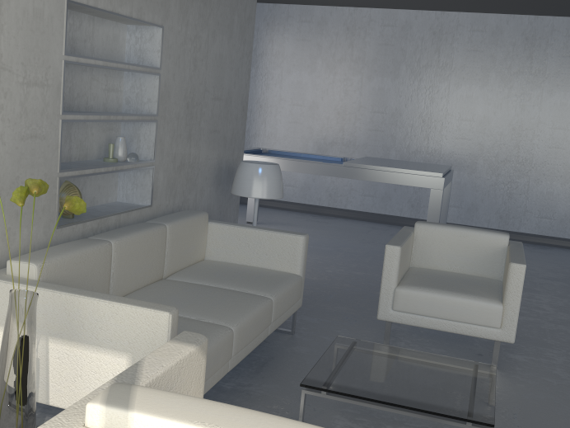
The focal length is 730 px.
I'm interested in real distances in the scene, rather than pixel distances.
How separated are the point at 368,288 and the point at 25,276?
130 inches

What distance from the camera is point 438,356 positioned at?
3548 mm

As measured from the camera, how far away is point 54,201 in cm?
315

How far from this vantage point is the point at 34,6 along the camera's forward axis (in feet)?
9.32

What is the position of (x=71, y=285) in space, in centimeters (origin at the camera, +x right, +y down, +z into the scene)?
(-87, 29, 292)

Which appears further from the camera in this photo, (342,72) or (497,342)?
(342,72)

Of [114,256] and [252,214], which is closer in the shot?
[114,256]

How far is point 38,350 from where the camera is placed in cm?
263

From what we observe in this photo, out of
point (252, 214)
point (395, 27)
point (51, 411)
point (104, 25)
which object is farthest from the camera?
point (395, 27)

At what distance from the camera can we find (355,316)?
4.78 metres

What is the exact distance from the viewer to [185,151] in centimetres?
443

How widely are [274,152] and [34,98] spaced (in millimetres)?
4863

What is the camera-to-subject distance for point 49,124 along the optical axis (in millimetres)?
3043

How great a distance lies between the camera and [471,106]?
332 inches

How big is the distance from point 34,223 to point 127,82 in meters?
1.27

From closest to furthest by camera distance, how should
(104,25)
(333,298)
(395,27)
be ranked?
(104,25), (333,298), (395,27)

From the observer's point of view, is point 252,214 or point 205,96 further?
point 252,214

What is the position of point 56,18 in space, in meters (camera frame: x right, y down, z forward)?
(-0.95, -0.81, 2.99)

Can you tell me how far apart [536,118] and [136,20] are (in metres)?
5.81

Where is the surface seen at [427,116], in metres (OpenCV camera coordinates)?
(1.65, -1.13, 8.57)

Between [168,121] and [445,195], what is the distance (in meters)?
3.91

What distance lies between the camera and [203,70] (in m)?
4.53

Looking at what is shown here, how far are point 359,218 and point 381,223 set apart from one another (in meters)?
0.27
